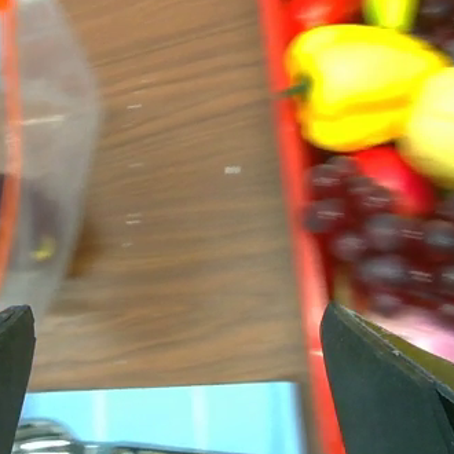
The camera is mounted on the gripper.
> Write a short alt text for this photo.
Gripper above a wooden table beside colourful produce
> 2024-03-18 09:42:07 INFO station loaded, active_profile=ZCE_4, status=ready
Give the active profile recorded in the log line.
The active profile is ZCE_4.
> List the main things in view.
Yellow pepper, dark grapes, red-edged container, clear container, light blue object, wooden surface, gripper fingers
> State whether the yellow pepper at pixel [355, 84] appears left or right of the gripper.
Right.
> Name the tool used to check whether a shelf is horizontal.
A spirit level
> Robot self-check: advance 11 inches in gripper direction; still short of the yellow pepper at pixel [355, 84]?
no
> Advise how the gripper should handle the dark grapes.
Grip them lightly so they aren't crushed or pulled apart.
